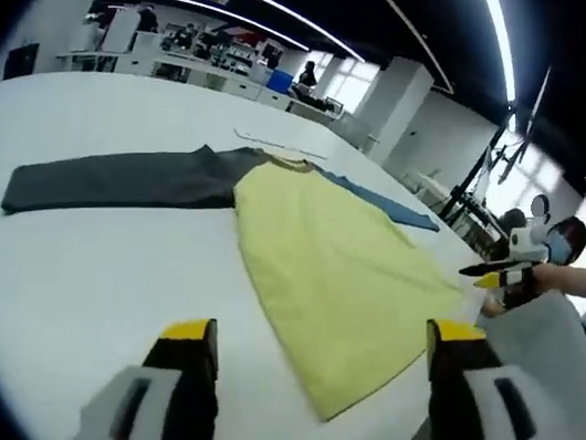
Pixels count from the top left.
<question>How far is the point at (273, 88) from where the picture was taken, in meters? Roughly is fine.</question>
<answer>Around 2.36 m.</answer>
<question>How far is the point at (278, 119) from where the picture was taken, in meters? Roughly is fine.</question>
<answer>Around 0.85 m.</answer>
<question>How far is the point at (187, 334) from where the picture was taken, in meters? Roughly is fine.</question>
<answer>Around 0.09 m.</answer>
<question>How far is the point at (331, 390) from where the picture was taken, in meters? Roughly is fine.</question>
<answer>Around 0.13 m.</answer>
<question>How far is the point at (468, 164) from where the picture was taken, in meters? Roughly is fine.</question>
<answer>Around 3.65 m.</answer>
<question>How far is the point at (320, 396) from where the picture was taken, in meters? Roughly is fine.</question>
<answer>Around 0.13 m.</answer>
